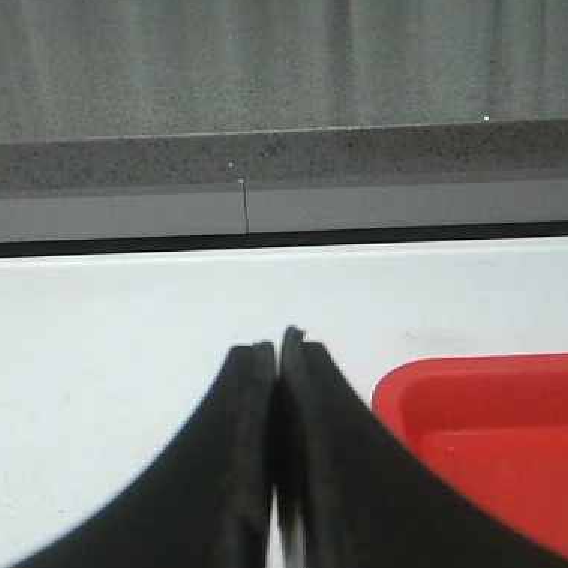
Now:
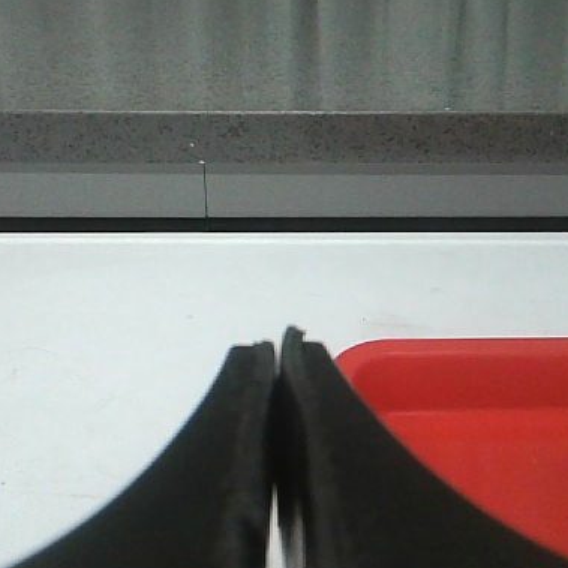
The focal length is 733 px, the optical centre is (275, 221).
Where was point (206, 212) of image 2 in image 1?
[246, 228]
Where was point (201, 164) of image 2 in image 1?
[240, 182]
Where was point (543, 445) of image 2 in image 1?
out of view
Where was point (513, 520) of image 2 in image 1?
[566, 545]
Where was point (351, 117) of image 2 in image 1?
[388, 131]
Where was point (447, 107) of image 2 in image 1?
[485, 115]
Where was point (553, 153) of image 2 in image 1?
out of view
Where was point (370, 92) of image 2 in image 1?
[407, 102]
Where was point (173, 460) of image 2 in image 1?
on the gripper
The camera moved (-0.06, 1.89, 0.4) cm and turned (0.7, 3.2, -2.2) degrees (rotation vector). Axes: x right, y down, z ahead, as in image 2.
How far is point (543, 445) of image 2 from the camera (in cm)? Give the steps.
Match in image 1: out of view, so can't triangulate
Estimated depth ≈ 35.6 cm
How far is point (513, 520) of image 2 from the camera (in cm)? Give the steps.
Match in image 1: (566, 545)
Lens distortion: small
Corrected for the turn = (566, 545) rotated by (-0.7, -3.2, 2.2) degrees = (509, 559)
Disparity in y = 559 − 520 = 39 px
Pixels from centre = 559 − 221 = 338 px
Depth = (focal length × move down − pixels from centre × move ahead) / disparity = (733 × 1.89 − 338 × 0.4) / 39 = (1385.37 − 135.2) / 39 = 1250.17 / 39 = 32.1 cm
